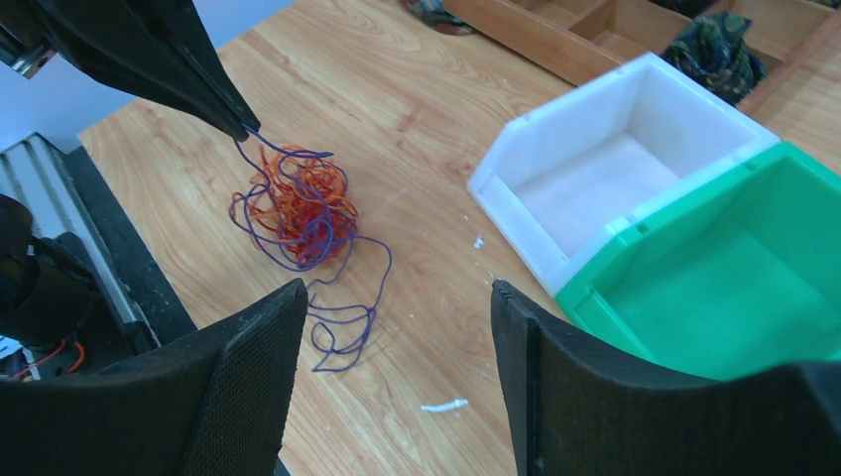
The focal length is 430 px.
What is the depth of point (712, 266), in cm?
32.5
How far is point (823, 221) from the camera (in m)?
0.276
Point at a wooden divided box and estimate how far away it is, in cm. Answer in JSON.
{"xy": [579, 37], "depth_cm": 40.5}
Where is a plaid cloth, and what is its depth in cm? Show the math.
Pixel: (708, 52)
Endpoints: (689, 26), (762, 78)
Size in pixels = √((762 - 689)² + (78 - 26)²) = 90 px
Actual size ≈ 8.1 cm
Distance from the camera = focal length × actual size / size in pixels = 430 × 8.1 / 90 = 38.7 cm
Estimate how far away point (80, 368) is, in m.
0.355
